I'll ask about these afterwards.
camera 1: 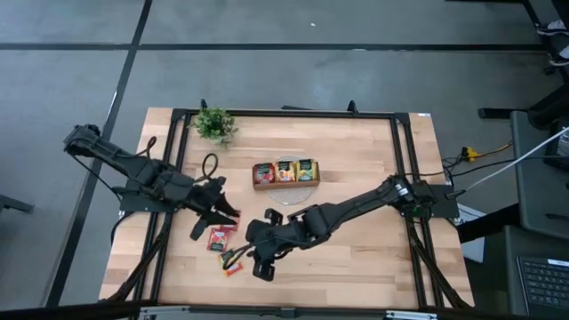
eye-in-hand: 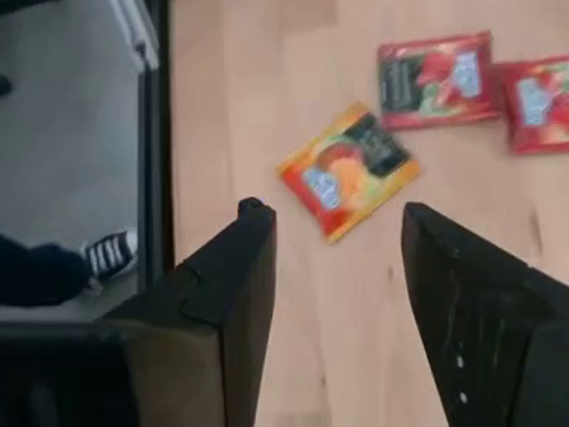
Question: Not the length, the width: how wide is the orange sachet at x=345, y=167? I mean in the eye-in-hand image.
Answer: Looks like 7.6 cm.

